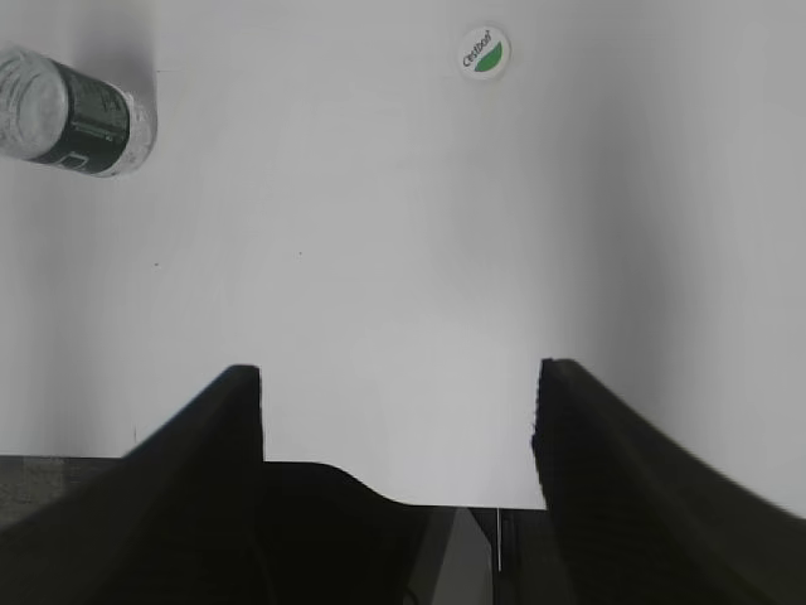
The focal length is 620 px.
What's the planar correction from the current tool axis to the bottle, in cm? Number only. Positive means right and up. Answer: -17.3, 1.4
How far should the end effector advance along its axis to be level with the bottle, in cm? Number only. Answer: 24.2
